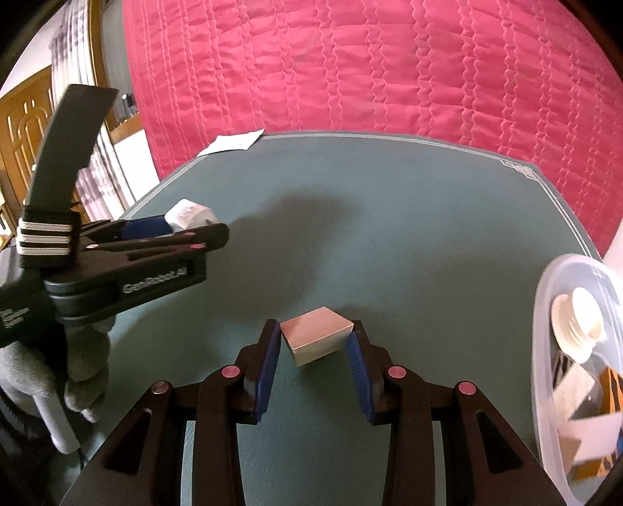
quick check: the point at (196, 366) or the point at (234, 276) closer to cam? The point at (196, 366)
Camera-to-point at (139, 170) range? Approx. 130.3 cm
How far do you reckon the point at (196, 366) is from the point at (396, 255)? Approx. 17.4 cm
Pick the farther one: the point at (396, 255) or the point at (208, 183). The point at (208, 183)
